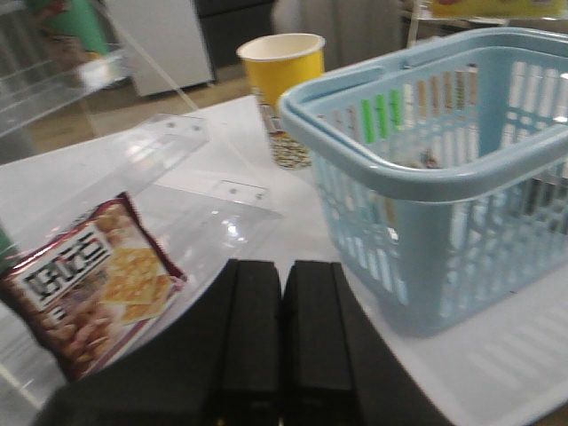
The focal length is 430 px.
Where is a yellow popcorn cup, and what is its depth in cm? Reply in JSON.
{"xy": [279, 61], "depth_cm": 56.6}
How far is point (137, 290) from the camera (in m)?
0.42
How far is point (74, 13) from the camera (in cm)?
46.9
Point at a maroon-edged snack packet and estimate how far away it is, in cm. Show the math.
Location: (93, 288)
Edges: (57, 237), (132, 342)
Size in the image = √((132 − 57)² + (342 − 237)²) = 129 px
Actual size ≈ 12.0 cm
Depth = focal length × actual size ÷ size in the image = 430 × 12.0 ÷ 129 = 40.0 cm
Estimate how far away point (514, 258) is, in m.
0.40
